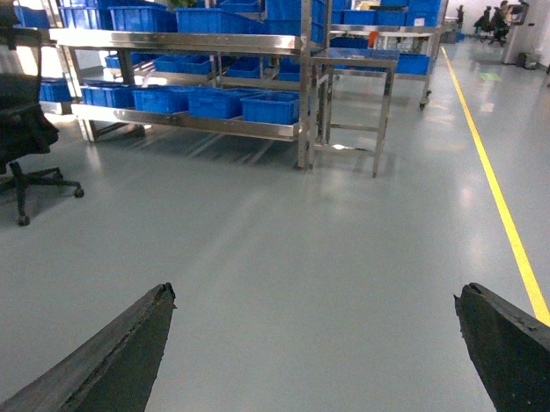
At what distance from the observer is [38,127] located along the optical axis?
6.548 feet

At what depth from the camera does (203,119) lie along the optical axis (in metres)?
2.551

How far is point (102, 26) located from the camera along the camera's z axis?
2525 mm

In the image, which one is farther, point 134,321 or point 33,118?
point 33,118

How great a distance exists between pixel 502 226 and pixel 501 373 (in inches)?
87.70

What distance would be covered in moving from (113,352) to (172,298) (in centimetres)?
3.1

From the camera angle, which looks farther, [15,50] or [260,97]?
[260,97]

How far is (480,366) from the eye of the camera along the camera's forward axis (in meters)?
0.089

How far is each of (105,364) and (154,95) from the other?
2806 mm

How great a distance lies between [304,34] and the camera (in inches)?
85.78

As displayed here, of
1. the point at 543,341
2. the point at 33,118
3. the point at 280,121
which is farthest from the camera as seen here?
the point at 280,121

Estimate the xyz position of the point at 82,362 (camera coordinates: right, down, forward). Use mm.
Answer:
(-38, 31, 69)

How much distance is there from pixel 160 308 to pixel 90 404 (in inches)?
1.12

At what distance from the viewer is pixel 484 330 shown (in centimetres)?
8.7

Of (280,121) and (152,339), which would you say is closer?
(152,339)

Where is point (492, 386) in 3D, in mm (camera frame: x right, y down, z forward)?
(54, 45, 85)

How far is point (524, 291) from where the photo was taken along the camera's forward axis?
4.907 ft

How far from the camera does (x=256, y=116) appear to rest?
2.439m

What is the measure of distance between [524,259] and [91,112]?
3103mm

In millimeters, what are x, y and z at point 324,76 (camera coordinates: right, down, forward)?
(352, -924, 2534)

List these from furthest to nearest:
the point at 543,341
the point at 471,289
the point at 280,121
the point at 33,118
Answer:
the point at 280,121 → the point at 33,118 → the point at 471,289 → the point at 543,341

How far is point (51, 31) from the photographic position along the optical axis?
264.1 cm
